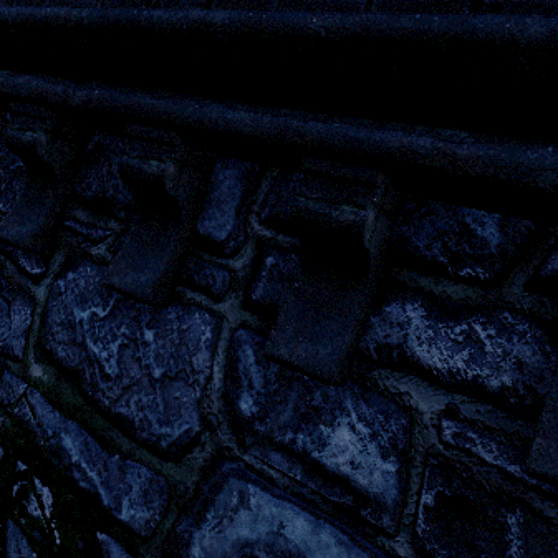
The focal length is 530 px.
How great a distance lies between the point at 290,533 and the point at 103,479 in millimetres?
1070

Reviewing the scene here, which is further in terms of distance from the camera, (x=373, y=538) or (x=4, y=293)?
(x=4, y=293)

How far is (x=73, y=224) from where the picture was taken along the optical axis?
315 cm

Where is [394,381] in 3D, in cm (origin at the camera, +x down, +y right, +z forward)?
(40, 45, 224)

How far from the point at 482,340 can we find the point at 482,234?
41 cm

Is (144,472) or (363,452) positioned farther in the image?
(144,472)

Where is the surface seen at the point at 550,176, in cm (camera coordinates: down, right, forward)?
(-32, 82, 167)

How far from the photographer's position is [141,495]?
2.71m

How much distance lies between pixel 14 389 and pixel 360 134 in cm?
261

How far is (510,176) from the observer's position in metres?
1.72

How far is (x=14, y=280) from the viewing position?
3328 mm

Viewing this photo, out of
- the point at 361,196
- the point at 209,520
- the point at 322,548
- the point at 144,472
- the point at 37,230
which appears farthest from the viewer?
the point at 37,230

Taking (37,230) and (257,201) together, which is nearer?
(257,201)

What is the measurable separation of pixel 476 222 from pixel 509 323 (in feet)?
1.31

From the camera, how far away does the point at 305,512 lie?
235 cm

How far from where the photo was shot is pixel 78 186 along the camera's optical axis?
317 cm

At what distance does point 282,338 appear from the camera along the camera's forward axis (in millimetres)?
2248

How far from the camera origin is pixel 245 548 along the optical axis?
245 centimetres

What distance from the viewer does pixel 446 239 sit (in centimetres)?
220

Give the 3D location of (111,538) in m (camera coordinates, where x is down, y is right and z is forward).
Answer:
(1.29, -0.86, 2.77)

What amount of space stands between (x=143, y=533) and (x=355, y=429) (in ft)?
4.02

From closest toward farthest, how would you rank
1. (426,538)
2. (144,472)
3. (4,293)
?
1. (426,538)
2. (144,472)
3. (4,293)

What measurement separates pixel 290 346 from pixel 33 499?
75.0 inches
